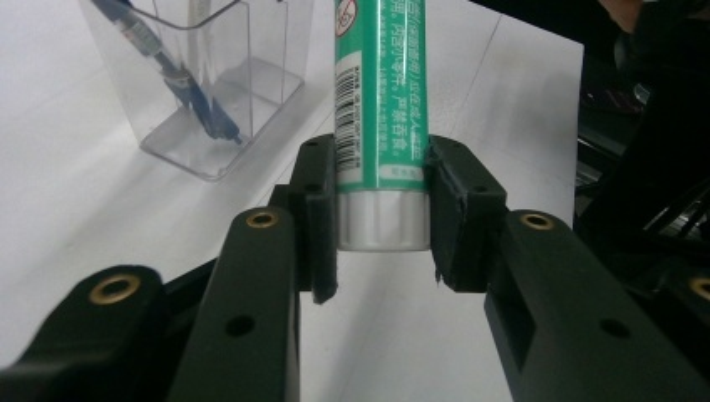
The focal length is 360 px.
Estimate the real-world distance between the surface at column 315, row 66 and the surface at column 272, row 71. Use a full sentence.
As the crow flies, the surface at column 315, row 66 to the surface at column 272, row 71 is 0.092 metres.

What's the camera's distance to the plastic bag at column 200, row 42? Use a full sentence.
There isn't a plastic bag in this view.

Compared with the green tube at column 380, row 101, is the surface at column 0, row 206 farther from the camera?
yep

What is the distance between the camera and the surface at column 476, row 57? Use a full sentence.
The estimated depth of the surface at column 476, row 57 from the camera is 0.379 metres.

